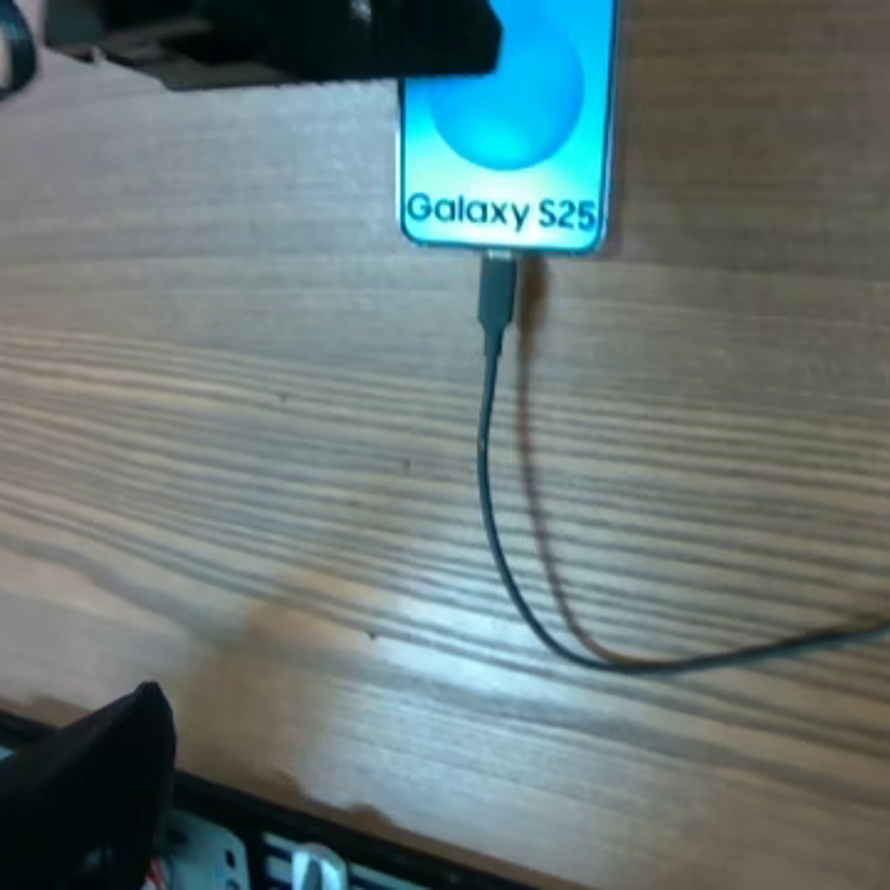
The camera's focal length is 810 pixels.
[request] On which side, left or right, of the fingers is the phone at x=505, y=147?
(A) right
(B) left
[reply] (B) left
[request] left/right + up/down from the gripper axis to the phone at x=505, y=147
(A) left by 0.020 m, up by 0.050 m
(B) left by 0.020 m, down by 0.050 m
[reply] (A) left by 0.020 m, up by 0.050 m
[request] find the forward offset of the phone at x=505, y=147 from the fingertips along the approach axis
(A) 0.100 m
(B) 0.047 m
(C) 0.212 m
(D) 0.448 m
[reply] (C) 0.212 m
